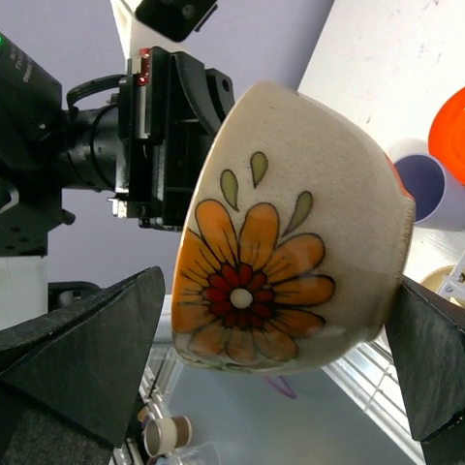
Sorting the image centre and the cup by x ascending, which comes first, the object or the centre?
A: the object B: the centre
B
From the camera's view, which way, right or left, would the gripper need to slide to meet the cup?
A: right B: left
A
